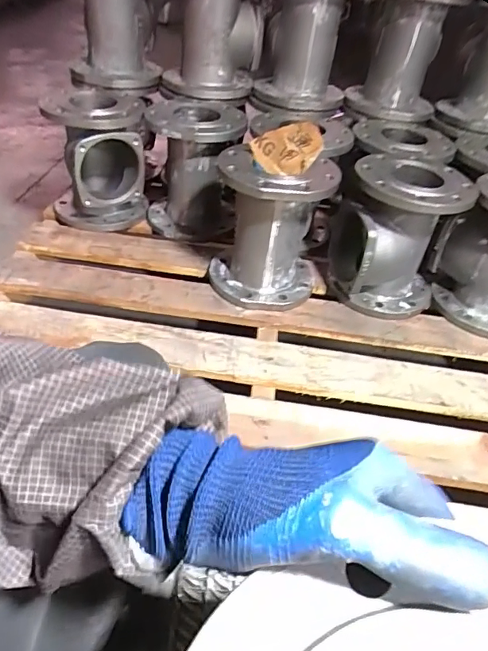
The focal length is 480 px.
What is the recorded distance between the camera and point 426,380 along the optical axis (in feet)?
2.717

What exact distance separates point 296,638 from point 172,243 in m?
0.969

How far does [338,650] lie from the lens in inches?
7.07

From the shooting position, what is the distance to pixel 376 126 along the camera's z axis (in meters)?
1.027

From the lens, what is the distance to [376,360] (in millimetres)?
849

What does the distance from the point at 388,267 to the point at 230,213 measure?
439 mm

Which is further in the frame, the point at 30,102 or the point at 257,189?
the point at 30,102

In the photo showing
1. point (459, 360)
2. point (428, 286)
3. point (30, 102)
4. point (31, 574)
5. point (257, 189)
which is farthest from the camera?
point (30, 102)

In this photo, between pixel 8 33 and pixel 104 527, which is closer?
pixel 104 527

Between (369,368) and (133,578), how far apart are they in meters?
0.680

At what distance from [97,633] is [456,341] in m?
0.813

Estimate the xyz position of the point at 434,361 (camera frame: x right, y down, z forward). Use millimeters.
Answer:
(350, 67, 897)

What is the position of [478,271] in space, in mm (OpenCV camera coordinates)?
(437, -100, 918)

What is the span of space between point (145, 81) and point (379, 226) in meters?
0.627

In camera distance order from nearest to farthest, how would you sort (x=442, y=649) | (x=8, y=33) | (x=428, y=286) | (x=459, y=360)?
(x=442, y=649), (x=459, y=360), (x=428, y=286), (x=8, y=33)

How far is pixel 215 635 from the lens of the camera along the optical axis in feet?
0.610

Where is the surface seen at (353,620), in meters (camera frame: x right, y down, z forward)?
(0.042, 0.114, 0.185)

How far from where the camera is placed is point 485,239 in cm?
89.1

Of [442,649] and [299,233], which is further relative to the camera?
[299,233]

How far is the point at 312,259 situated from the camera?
1077 millimetres

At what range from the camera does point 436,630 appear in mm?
182

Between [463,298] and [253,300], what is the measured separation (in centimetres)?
41.0

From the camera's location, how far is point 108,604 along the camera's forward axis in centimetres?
29.2
